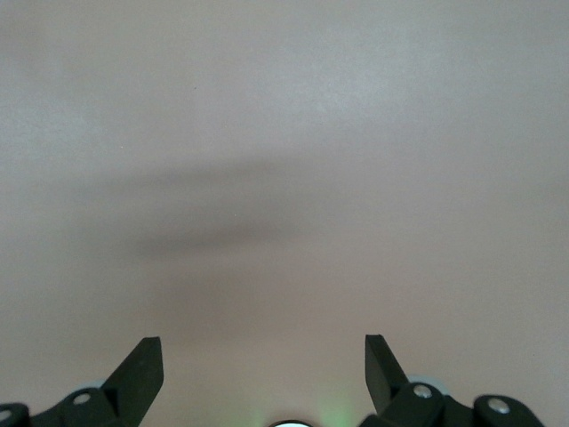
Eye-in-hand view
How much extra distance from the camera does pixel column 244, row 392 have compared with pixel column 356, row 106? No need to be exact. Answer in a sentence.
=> It's 15 cm deeper.
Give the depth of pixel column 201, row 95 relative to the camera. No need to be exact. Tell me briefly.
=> 55 cm.
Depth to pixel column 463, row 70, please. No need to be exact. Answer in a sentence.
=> It's about 53 cm away.
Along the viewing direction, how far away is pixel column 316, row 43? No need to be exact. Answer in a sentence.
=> It's roughly 52 cm from the lens.
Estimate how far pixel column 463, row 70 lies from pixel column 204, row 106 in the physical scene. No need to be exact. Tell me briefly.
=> Around 41 cm.
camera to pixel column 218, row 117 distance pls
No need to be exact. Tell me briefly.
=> About 56 cm.
